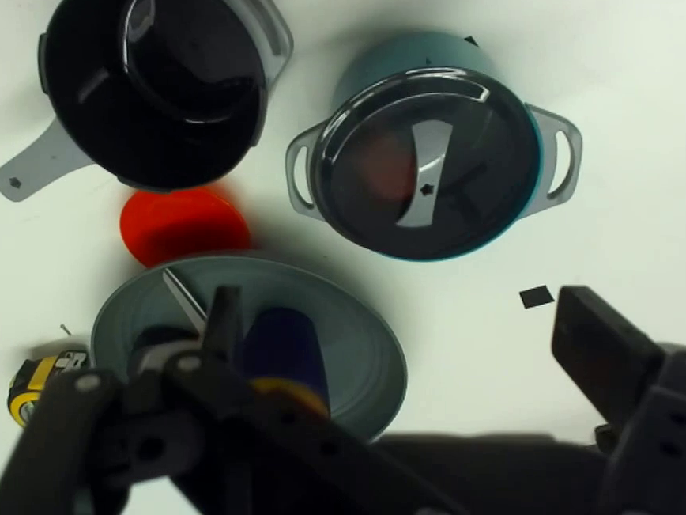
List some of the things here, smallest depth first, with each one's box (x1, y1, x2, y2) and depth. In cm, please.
1. teal pot with lid: [286, 32, 582, 260], 28.5 cm
2. red bowl: [120, 187, 251, 267], 42.6 cm
3. gray oval bowl: [92, 254, 407, 441], 46.8 cm

